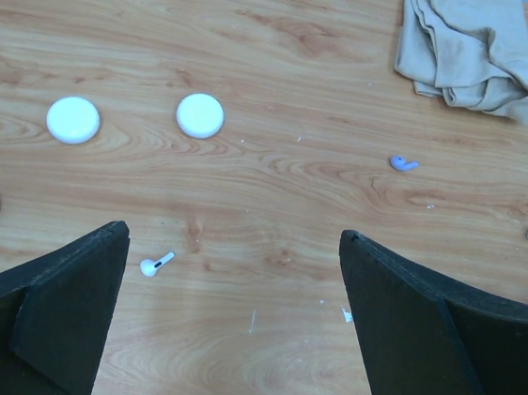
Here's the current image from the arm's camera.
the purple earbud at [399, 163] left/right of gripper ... right
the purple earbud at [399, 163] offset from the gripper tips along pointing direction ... 20.8 cm
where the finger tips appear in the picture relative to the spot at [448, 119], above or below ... below
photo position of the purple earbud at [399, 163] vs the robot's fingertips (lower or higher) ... higher
